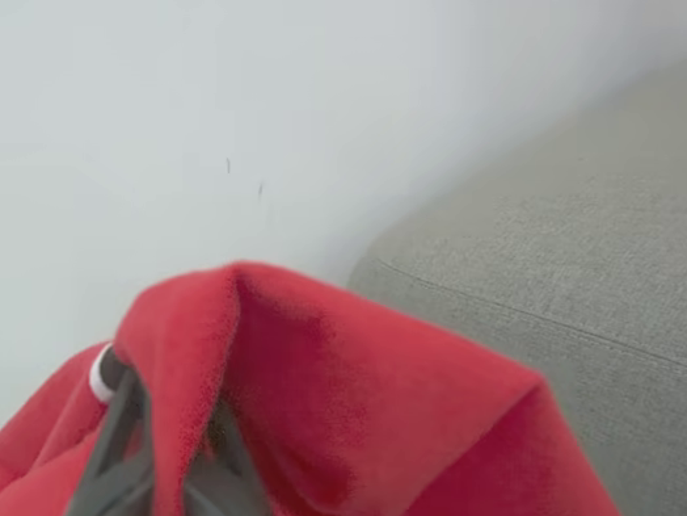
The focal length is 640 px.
[request] Quick one: depth of the spot at pixel 155,198? In cm, please.
[reply] about 55.4 cm
[request] The spot at pixel 8,12 is less than 80 cm from camera, true?
[reply] yep
[request] Estimate depth: the spot at pixel 639,419. In cm, please.
[reply] about 42.7 cm
[request] Please estimate how far the spot at pixel 401,300 lies from the spot at pixel 13,121. In cm, please.
[reply] about 32.2 cm
